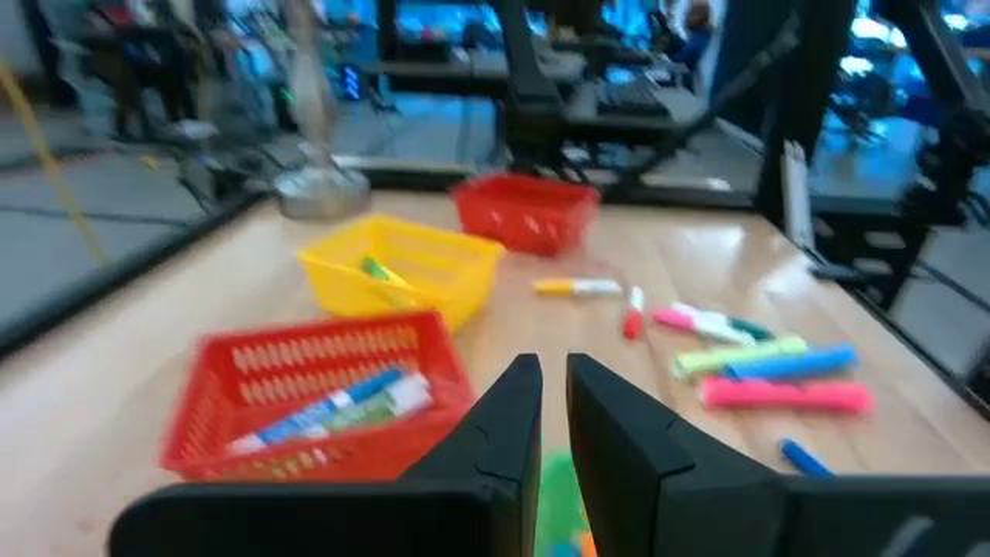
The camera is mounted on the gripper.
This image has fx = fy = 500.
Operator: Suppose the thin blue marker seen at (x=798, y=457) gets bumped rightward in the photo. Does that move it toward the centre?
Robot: no
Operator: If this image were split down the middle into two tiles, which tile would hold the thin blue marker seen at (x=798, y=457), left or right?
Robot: right
